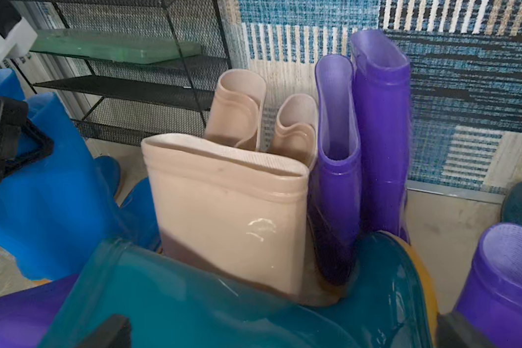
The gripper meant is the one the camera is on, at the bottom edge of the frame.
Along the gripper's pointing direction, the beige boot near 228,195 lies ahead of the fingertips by 6 in.
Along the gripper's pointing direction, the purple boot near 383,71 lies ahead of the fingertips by 9 in.
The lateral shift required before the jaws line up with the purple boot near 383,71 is 3 in right.
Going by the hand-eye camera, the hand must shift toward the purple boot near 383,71 up.
